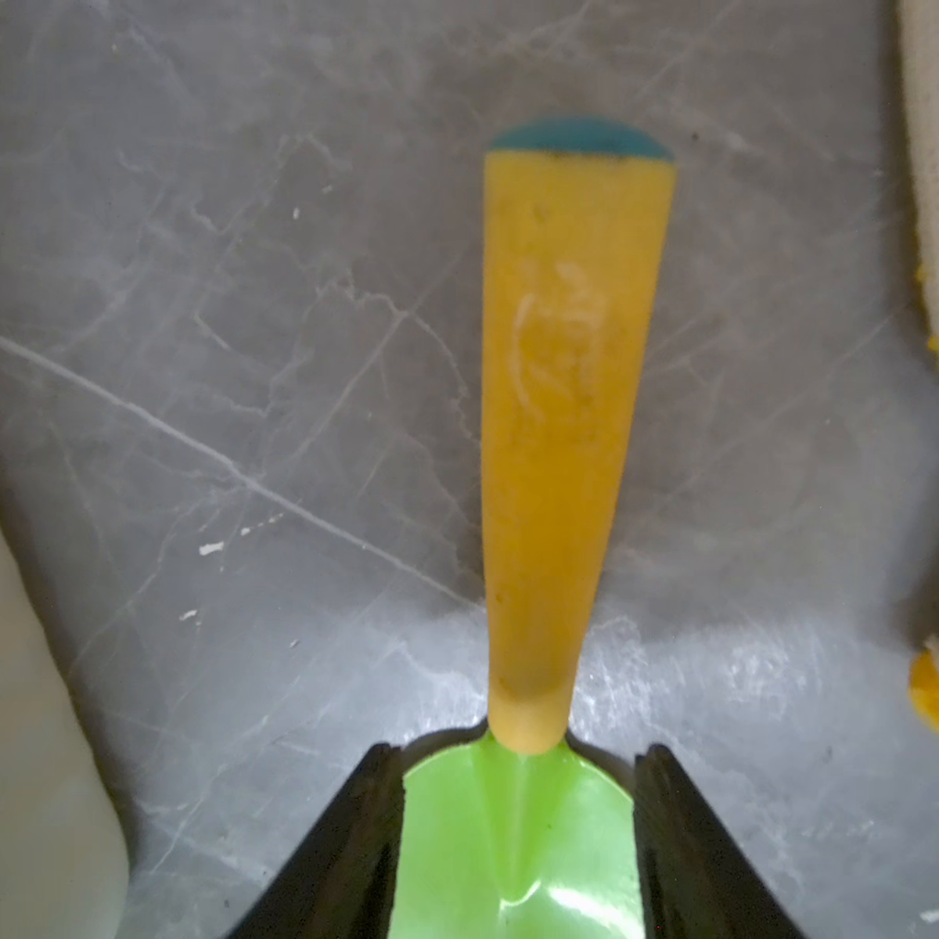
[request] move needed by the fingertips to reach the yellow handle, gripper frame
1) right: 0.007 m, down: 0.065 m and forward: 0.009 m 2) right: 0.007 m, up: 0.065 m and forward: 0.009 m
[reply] 2
